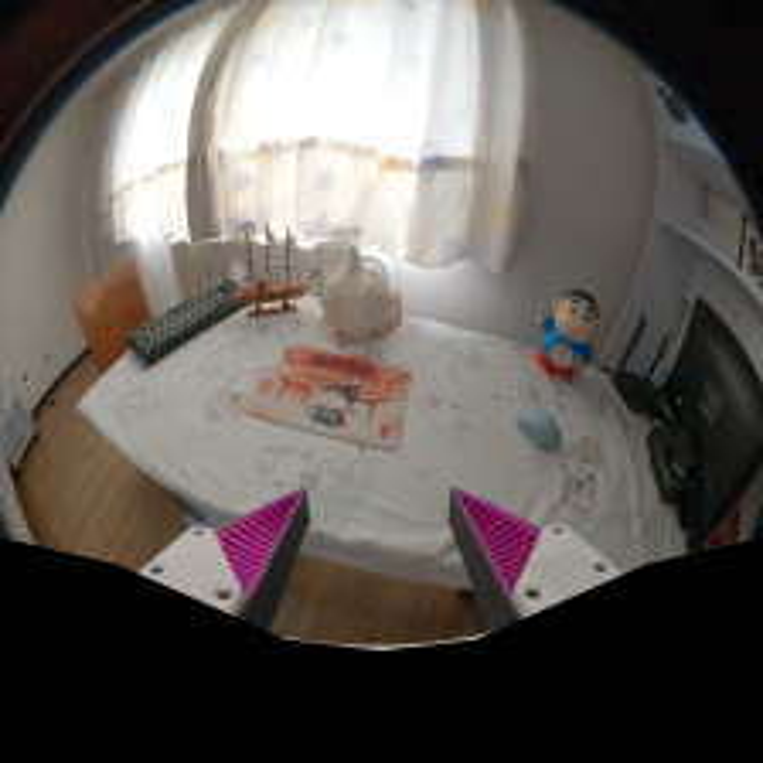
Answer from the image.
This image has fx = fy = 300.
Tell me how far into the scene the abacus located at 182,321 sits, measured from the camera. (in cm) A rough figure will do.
The abacus located at 182,321 sits about 57 cm away.

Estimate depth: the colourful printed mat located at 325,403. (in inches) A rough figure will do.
Somewhere near 20 in.

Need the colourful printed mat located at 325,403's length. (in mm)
Around 276 mm long.

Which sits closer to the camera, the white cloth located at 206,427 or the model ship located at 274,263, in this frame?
The white cloth, I think.

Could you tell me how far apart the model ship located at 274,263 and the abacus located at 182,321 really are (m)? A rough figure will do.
Close to 0.26 m.

